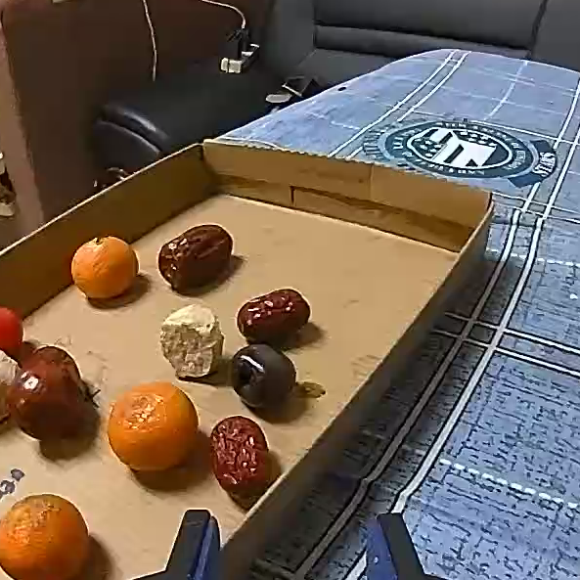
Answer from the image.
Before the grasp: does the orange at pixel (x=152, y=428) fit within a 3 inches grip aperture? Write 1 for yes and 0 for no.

1

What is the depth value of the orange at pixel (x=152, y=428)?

Roughly 8 inches.

